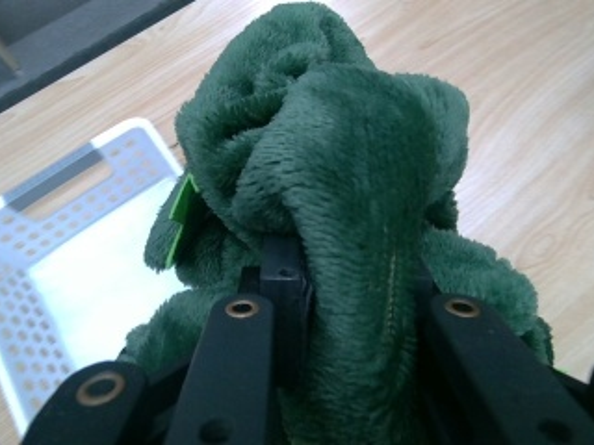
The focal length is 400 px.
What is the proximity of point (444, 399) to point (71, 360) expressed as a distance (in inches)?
13.33

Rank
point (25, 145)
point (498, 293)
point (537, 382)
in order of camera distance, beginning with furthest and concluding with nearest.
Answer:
1. point (25, 145)
2. point (498, 293)
3. point (537, 382)

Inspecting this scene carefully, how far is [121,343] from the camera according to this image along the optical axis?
0.325m

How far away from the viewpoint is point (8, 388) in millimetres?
245

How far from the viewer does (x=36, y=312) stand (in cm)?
32.4

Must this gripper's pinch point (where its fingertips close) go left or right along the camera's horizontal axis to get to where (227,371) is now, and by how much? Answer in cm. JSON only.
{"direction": "left", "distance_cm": 1.7}

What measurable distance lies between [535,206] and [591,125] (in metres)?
0.108

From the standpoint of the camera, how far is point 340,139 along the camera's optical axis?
0.073 meters

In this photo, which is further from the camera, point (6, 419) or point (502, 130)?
point (502, 130)

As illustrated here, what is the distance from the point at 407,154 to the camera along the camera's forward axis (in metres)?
0.074

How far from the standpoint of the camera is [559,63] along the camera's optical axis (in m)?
0.411

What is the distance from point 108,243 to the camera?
0.362m

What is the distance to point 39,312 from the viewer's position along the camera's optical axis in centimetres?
32.7

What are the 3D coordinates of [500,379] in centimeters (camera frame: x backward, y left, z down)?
(-5.5, -2.7, 2.1)

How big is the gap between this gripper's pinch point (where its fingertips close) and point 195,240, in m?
0.046

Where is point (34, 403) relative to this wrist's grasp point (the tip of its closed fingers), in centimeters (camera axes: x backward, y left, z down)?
(-13.9, 17.6, 10.9)

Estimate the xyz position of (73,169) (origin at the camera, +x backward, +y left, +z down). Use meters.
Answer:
(-0.319, 0.180, -0.043)

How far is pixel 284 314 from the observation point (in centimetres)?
7.4

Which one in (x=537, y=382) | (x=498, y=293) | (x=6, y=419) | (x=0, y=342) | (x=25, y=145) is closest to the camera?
(x=537, y=382)

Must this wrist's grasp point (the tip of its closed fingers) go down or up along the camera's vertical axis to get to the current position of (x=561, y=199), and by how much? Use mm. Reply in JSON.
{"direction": "up", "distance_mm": 28}

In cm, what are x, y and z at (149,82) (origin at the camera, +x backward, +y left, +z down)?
(-43.9, 16.3, -15.4)

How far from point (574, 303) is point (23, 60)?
1574 millimetres

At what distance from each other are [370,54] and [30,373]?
1.373 ft

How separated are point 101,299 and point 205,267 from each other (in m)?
0.259

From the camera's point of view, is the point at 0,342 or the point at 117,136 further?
the point at 117,136

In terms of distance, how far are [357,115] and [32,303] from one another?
353mm
